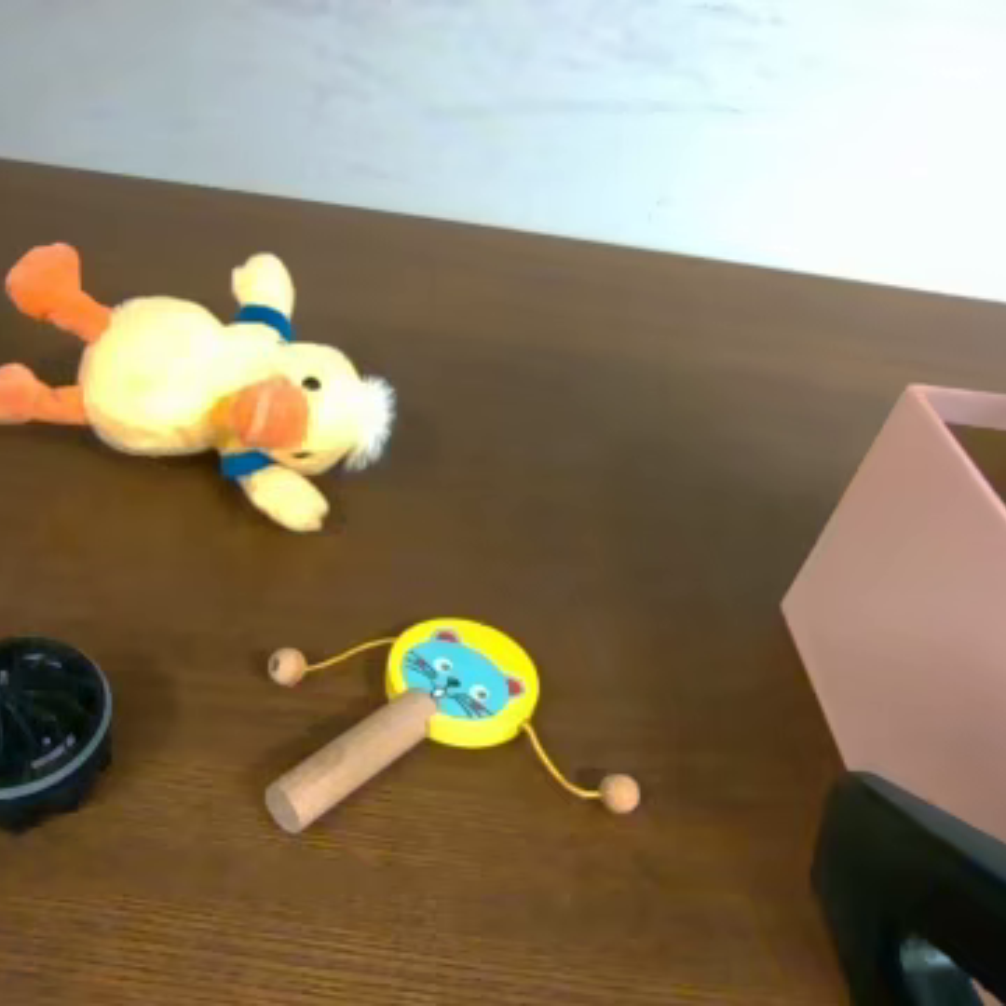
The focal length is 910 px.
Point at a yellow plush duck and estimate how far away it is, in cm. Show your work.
Position in the image: (197, 387)
Opposite edges: (11, 299), (389, 429)
Size in pixels = √((389 − 11)² + (429 − 299)²) = 400 px
Physical size ≈ 15.3 cm
Distance from the camera = focal length × physical size ÷ size in pixels = 910 × 15.3 ÷ 400 = 34.8 cm
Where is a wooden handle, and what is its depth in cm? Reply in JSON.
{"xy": [331, 772], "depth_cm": 25.1}
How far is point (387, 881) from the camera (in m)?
0.24
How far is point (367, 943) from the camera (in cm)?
23.2
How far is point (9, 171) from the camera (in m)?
0.57
